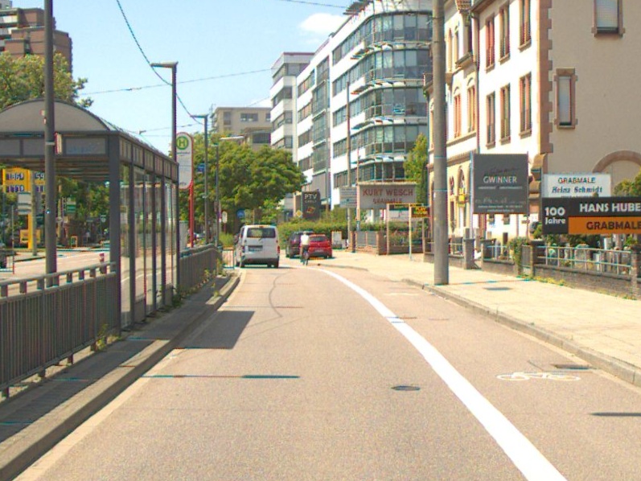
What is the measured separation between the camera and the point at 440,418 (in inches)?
420

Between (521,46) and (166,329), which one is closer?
(166,329)

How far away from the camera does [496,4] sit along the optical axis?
57024mm

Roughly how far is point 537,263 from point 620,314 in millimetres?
14616

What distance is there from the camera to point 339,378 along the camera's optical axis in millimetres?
13526

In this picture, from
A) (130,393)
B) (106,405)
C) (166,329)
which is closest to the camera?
(106,405)

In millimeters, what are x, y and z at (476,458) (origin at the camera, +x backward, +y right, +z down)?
(-8878, 1070, 1424)

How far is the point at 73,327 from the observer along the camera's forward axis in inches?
543

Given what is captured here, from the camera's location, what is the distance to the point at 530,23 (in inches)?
2025

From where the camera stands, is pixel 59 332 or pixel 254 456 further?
pixel 59 332

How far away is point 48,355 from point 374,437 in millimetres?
4170

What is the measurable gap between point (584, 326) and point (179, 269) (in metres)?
9.10

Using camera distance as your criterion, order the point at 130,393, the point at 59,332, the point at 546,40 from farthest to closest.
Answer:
the point at 546,40, the point at 59,332, the point at 130,393

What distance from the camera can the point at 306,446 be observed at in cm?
913

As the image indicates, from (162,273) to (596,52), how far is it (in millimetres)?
31044

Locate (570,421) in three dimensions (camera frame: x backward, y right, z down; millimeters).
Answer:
(-10424, 2015, 1394)

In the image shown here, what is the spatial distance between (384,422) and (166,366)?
4.89 metres

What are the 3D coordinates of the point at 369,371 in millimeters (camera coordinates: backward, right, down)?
(-14268, 539, 1372)

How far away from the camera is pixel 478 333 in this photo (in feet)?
63.0

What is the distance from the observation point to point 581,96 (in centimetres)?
4938

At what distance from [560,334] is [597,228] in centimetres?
1897

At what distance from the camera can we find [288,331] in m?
19.5
